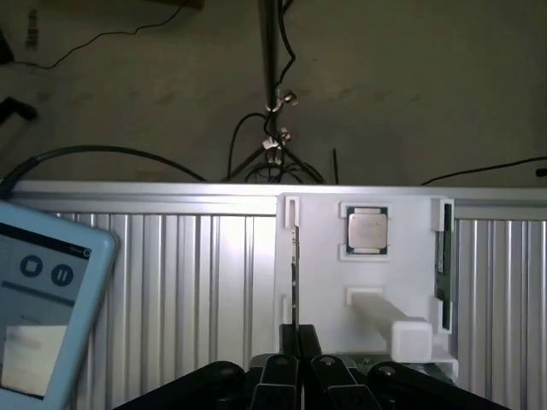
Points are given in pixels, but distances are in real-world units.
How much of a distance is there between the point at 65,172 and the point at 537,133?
1.78m

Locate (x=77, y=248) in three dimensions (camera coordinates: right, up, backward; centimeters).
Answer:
(-21.1, -4.2, -36.0)

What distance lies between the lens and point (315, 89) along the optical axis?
4.141ft

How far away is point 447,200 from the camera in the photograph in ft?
1.17

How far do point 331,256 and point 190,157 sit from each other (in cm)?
97.0

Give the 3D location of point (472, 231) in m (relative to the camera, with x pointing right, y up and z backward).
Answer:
(0.233, -0.027, -0.390)

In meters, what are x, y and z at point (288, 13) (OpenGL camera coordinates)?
(0.060, 0.750, -1.277)

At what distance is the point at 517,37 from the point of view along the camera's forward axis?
50.35 inches

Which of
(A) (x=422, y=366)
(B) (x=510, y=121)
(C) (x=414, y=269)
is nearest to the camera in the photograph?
(A) (x=422, y=366)

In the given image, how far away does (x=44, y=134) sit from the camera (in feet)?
4.10

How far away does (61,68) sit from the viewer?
126.2 centimetres

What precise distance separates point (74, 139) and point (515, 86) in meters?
1.68

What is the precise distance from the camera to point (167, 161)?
0.54 metres

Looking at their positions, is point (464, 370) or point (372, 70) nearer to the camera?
point (464, 370)

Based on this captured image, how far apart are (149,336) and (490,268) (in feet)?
1.32

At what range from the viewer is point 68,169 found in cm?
124.5

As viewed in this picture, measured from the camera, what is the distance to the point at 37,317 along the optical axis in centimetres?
35.6

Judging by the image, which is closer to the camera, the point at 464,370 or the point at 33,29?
the point at 464,370

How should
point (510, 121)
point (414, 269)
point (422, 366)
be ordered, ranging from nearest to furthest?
1. point (422, 366)
2. point (414, 269)
3. point (510, 121)

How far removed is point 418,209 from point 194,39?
119.3cm

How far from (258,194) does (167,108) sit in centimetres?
101.1

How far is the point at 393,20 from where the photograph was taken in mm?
1281

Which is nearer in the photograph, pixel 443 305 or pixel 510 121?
pixel 443 305
